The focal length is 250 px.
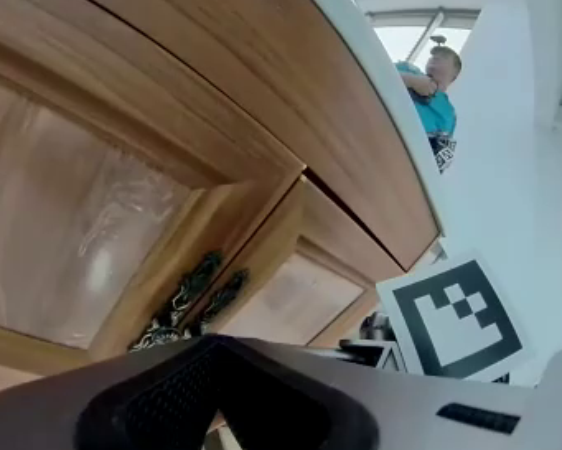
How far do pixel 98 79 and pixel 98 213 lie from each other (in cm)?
7.2

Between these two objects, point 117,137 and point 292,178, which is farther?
point 292,178

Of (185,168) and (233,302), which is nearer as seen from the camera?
(185,168)

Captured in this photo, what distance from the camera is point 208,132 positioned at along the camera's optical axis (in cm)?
12.0

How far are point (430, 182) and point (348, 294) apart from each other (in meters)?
0.157

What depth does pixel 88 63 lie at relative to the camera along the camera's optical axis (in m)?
0.073

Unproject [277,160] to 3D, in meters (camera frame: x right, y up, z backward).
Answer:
(-0.001, 0.039, -0.150)

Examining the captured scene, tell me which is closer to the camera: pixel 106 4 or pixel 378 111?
pixel 106 4

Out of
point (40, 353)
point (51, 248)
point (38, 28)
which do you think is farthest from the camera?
point (40, 353)

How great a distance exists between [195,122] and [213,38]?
1.66 inches

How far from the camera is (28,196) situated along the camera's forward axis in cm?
8.7

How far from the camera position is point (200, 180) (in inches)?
5.23

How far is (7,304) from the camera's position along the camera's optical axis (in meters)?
0.104

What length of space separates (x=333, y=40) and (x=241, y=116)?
0.072 meters

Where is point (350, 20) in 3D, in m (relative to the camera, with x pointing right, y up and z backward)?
(0.047, 0.118, -0.123)

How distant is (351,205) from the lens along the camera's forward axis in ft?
0.689

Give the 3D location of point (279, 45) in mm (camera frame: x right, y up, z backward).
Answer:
(3, 92, -113)

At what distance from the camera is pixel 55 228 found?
0.102 meters

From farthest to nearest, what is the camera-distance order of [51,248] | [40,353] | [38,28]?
1. [40,353]
2. [51,248]
3. [38,28]

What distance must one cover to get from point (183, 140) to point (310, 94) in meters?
0.078

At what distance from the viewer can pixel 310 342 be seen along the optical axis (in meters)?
0.341

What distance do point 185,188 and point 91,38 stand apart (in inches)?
3.53

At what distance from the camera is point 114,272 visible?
136mm
